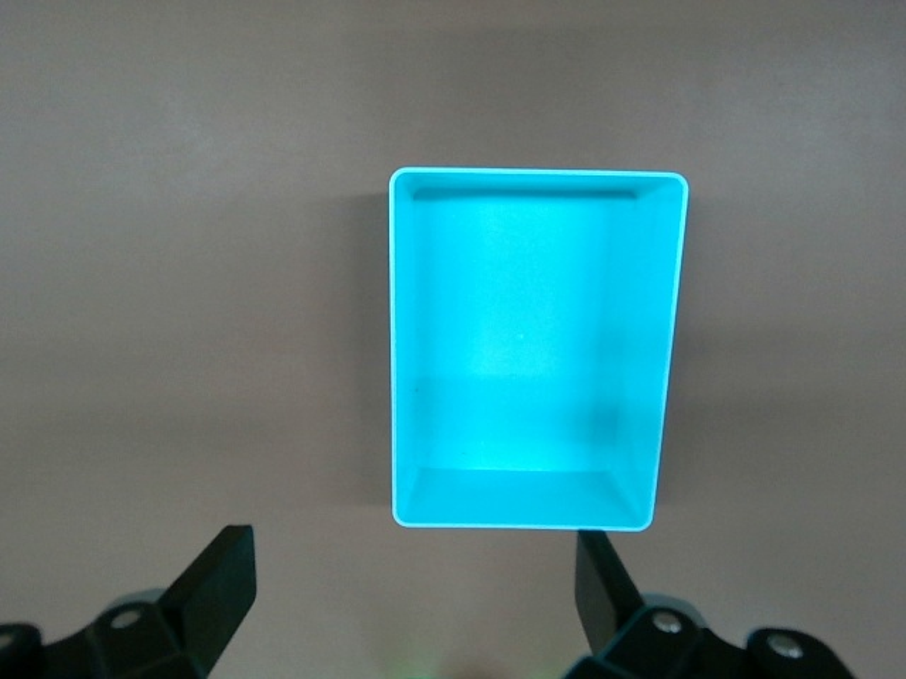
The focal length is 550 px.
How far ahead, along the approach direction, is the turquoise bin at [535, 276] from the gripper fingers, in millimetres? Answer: approximately 381 millimeters
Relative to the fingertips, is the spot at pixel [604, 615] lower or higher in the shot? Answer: lower
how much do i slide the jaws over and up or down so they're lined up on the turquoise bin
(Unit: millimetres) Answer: 91 millimeters right and 80 millimeters up
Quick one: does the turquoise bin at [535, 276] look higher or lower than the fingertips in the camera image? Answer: higher
